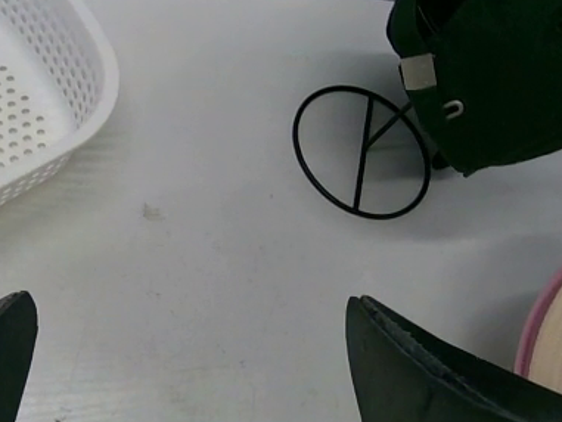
What's the camera depth reading for the white basket near 89,99? Answer in a sentence.
Answer: The estimated depth of the white basket near 89,99 from the camera is 0.411 meters.
Estimate how far from the lens the spot at 466,3 is. Answer in a sentence.
Answer: Measured from the camera, the spot at 466,3 is 0.367 meters away.
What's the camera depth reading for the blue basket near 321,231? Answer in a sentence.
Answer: The camera can't see the blue basket from here.
depth of the spot at 214,332
Answer in a sentence.
Answer: From the lens, the spot at 214,332 is about 0.428 meters away.
